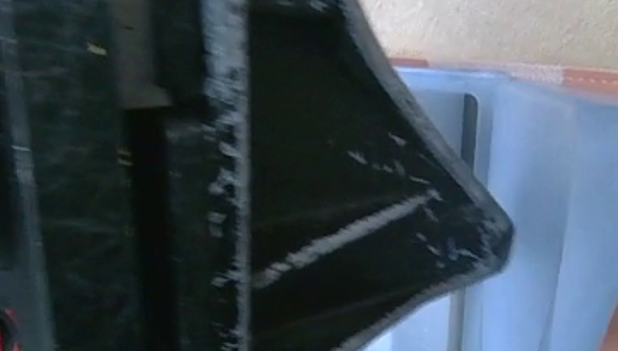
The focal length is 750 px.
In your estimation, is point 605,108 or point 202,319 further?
point 605,108

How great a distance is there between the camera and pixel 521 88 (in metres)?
0.183

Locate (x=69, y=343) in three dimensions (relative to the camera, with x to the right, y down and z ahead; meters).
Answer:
(-0.027, 0.020, 0.092)

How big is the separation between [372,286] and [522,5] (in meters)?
0.094

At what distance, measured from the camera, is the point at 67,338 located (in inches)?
3.62

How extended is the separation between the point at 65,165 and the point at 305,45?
4.3 cm

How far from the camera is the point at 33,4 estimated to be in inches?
3.11

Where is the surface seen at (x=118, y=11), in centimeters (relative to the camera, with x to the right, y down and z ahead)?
(-1.9, -1.7, 8.8)

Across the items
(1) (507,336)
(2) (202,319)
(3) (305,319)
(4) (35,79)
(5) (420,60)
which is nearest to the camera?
(4) (35,79)

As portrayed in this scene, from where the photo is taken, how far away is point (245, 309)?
110 mm

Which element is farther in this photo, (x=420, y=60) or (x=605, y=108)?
(x=420, y=60)

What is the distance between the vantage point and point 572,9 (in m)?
0.184

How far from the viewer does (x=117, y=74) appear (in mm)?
86

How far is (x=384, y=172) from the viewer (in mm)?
135

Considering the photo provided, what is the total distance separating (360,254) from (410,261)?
0.014m

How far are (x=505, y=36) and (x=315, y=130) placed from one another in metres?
0.095

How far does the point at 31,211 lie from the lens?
0.086 m

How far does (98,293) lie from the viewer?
92mm

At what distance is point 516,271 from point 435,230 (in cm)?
5.1

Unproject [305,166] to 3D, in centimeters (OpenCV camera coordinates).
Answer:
(0.0, -0.1, 12.5)

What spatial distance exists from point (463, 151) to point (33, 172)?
0.132 meters

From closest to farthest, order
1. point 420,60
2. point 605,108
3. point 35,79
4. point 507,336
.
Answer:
point 35,79, point 605,108, point 507,336, point 420,60
